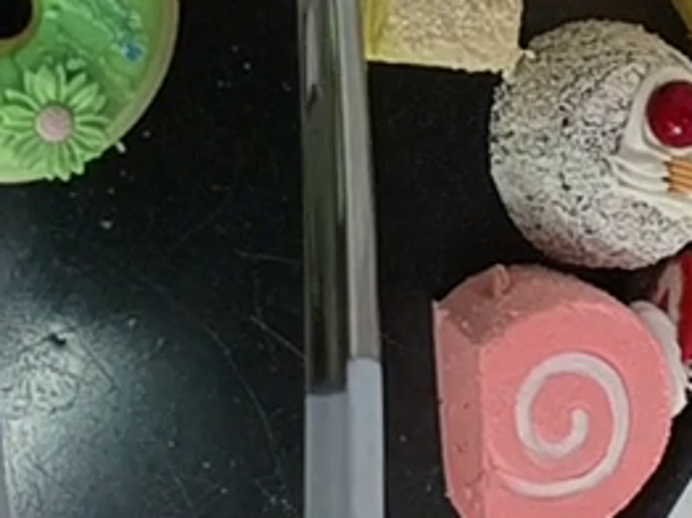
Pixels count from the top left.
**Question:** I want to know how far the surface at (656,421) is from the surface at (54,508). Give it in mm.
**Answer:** 140 mm

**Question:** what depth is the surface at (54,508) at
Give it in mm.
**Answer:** 204 mm

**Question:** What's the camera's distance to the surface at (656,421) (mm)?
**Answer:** 192 mm

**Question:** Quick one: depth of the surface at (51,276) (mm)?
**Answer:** 192 mm

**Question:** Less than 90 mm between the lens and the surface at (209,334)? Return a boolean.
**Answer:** false

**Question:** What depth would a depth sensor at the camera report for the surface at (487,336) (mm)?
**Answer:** 182 mm

